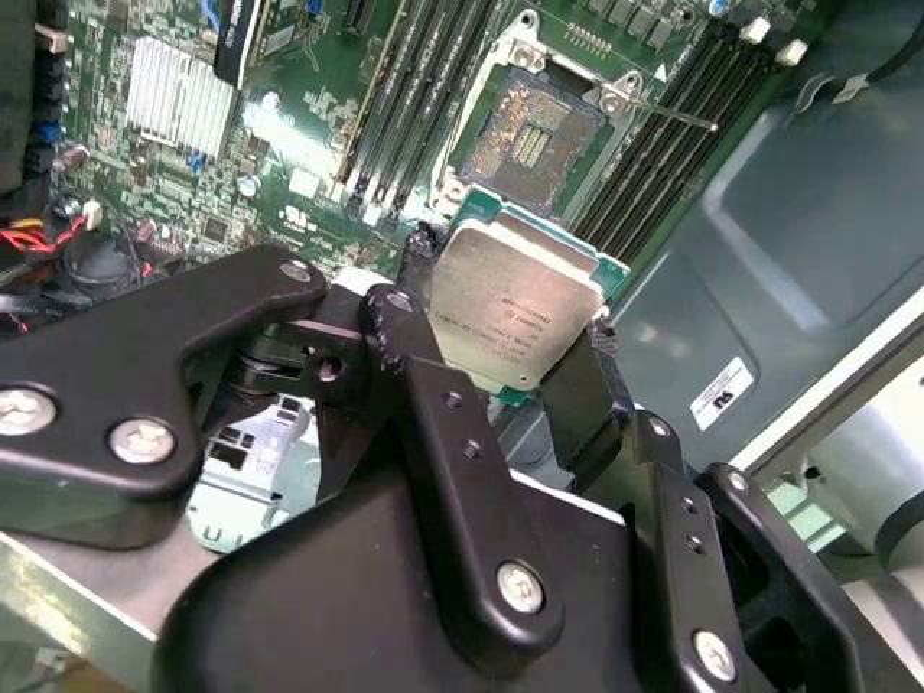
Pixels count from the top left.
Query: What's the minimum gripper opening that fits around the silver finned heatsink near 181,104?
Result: 44mm
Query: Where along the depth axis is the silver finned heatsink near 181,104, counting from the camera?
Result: 263mm
